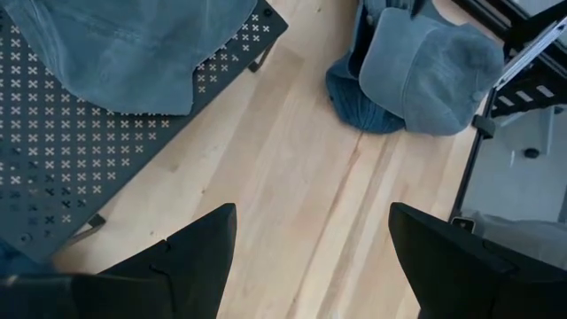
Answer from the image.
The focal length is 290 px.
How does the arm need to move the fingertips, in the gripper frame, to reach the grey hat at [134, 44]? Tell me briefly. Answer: 12.1 cm to the left, 6.5 cm up and 12.8 cm forward.
